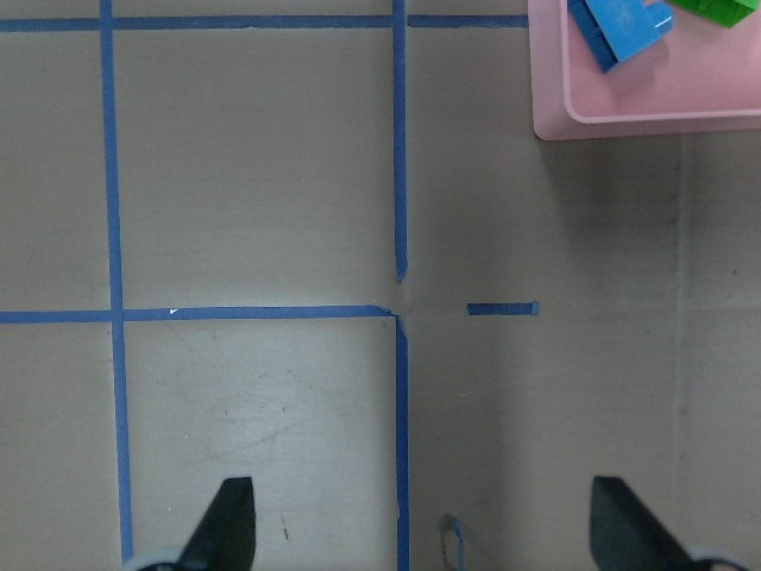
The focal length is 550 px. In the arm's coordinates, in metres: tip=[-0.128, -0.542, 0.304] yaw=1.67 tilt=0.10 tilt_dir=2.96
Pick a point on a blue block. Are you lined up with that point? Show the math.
Blue block: at (626, 25)
Going straight down, the gripper lands at: (391, 347)
Offset right in the picture ~ 0.186 m
Offset up in the picture ~ 0.249 m
Picture right, in the arm's axes = (cos(yaw), sin(yaw)) = (cos(1.67), sin(1.67)) = (-0.099, 0.995)
Picture up, in the arm's axes = (-sin(yaw), cos(yaw)) = (-0.995, -0.099)
Move = offset right * picture right + offset up * picture up = 0.186 * (-0.099, 0.995) + 0.249 * (-0.995, -0.099) = (-0.266, 0.160) m
Goal = tip + move = (-0.128, -0.542) + (-0.266, 0.160) = (-0.394, -0.382) m
Distance to move = sqrt((-0.266)**2 + 0.160**2) = 0.310 m
Lined up (within 0.02 m)? 0.310 >= 0.02, so no
